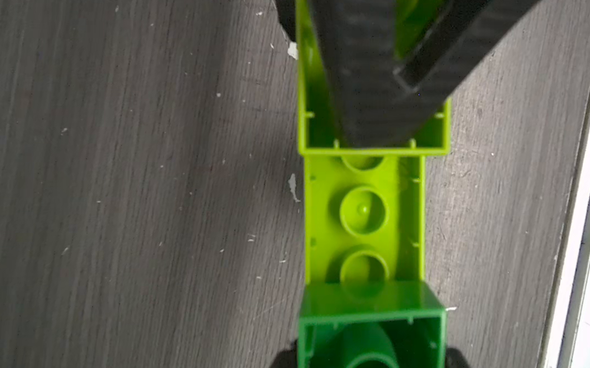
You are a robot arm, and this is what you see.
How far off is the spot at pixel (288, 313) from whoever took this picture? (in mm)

I'd estimate 225 mm.

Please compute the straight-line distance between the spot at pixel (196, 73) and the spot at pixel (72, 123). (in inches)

Around 2.7 in.

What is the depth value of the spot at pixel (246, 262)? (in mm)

Estimated at 224 mm.

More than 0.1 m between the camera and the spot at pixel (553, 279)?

yes

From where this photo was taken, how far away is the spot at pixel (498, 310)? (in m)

0.220 m.

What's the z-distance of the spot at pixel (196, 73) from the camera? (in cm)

The spot at pixel (196, 73) sits about 21.6 cm away.

